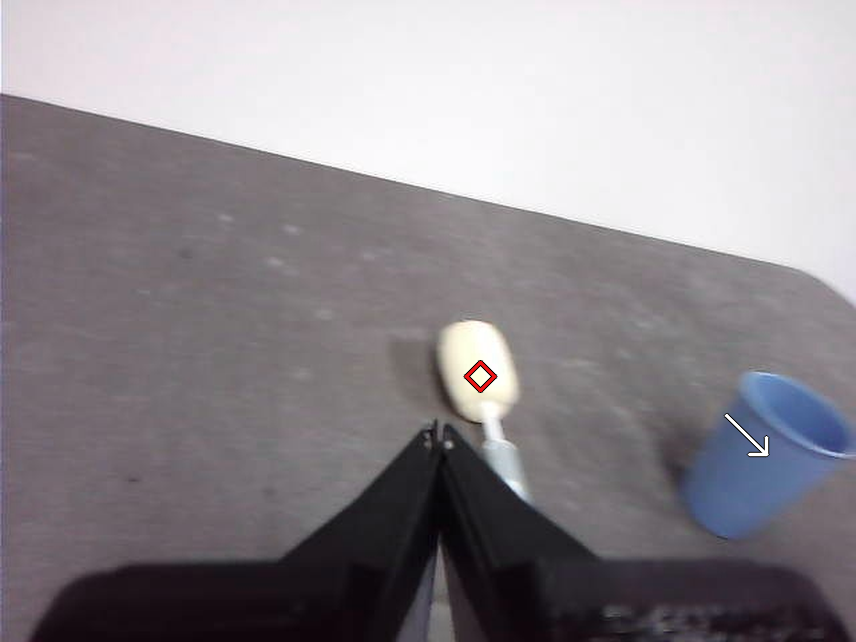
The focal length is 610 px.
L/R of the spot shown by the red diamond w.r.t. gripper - Right.
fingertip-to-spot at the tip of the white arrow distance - 353 mm.
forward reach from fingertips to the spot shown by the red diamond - 289 mm.
